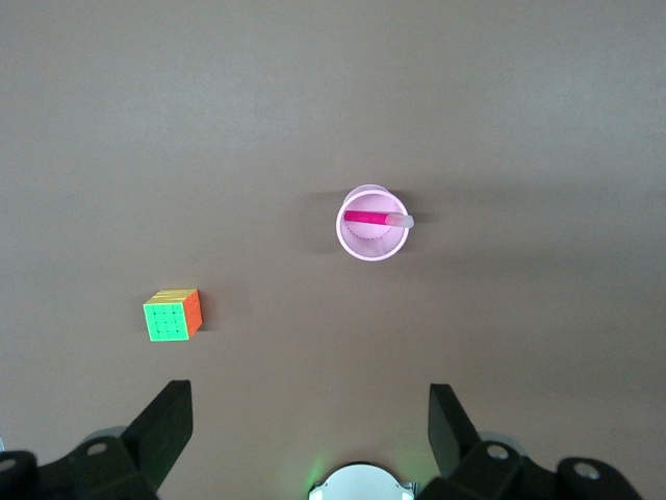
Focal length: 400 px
Say whether the surface at (138,16) sits closer to the lens than the surface at (324,472) does. Yes or no?
=> yes
What's the front-to-back distance from the surface at (577,470) to the surface at (430,425), relative to the camera? In cm, please. Round it.
=> around 5 cm
depth of the surface at (54,294)
In cm, please. Round it.
=> around 65 cm
What is the direct line distance between the surface at (577,470) and the surface at (430,425)? In cm, please. Round it.
=> around 6 cm
Which one is farther, camera-wise: the surface at (359,189) or the surface at (266,455)?
=> the surface at (266,455)
Between the surface at (324,472) and the surface at (359,189), how far is it? In cm, please. Round it.
=> around 51 cm
